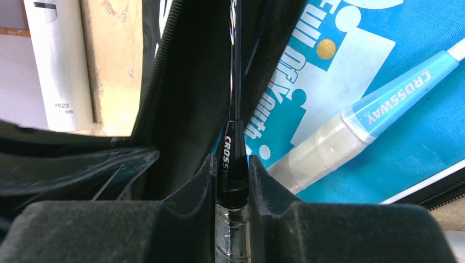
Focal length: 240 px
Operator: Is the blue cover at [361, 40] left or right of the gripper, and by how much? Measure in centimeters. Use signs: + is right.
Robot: 7.0
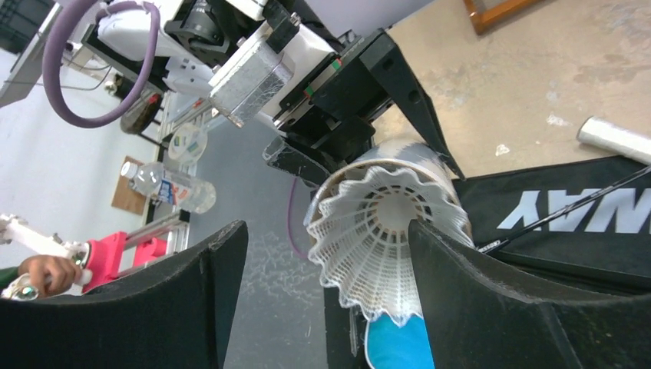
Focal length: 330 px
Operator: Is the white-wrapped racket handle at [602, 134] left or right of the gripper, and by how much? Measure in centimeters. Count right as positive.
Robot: 29.7
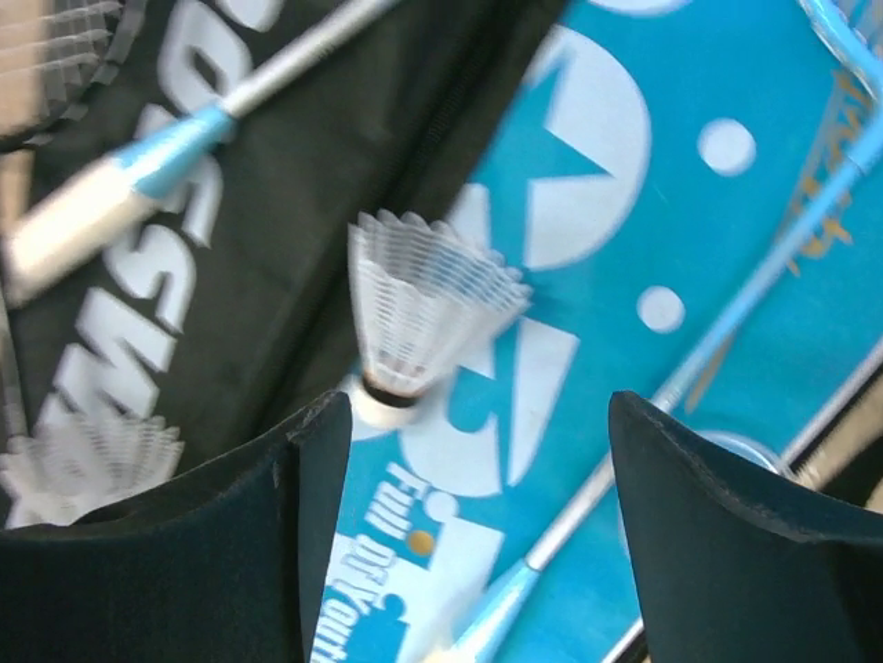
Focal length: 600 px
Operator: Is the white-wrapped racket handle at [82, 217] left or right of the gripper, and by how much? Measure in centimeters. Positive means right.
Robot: -16.4
